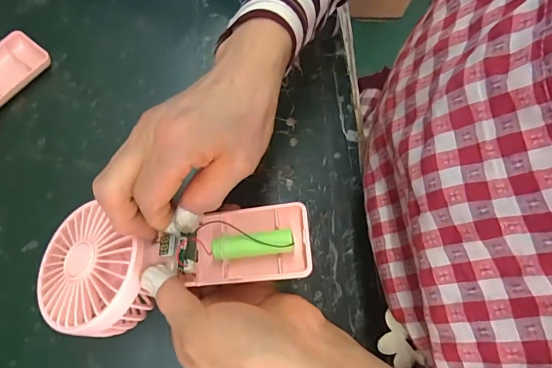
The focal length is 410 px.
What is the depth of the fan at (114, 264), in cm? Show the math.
Edge pixels: (39, 268), (313, 268)
Physical span: about 17.3 cm
Span in pixels = 313 - 39 = 274 px
Depth = focal length * physical span / span in pixels = 410 * 17.3 / 274 = 25.9 cm
